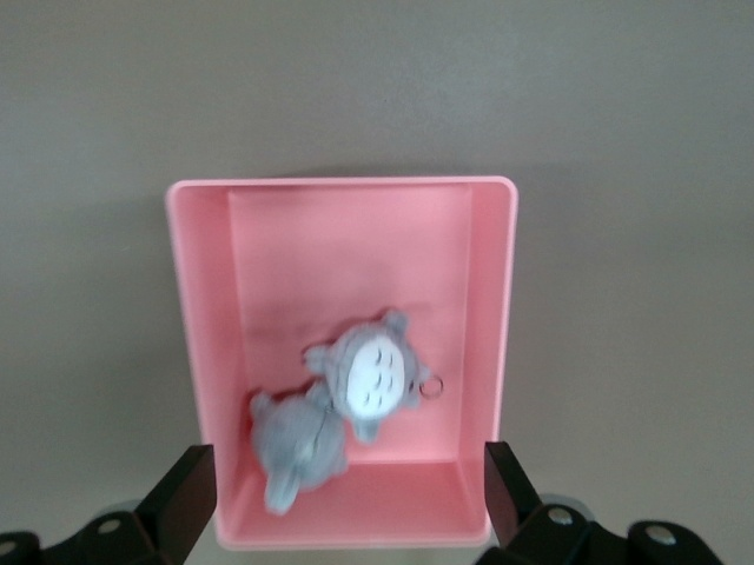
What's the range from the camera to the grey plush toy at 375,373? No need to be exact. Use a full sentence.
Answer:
The grey plush toy at 375,373 lies at roughly 39 cm from the camera.
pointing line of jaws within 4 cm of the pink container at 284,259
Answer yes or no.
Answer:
No.
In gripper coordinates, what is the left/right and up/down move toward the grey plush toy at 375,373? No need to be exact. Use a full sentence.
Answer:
The sideways and vertical offset from the gripper's axis to the grey plush toy at 375,373 is 1 cm to the right and 4 cm down.
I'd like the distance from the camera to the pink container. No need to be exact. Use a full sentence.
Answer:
Judging by eye, the pink container is 42 cm from the camera.
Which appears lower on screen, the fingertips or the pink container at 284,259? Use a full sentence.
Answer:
In the camera image, the fingertips appear lower than the pink container at 284,259.
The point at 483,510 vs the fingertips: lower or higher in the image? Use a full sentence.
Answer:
The point at 483,510 is lower in the image.
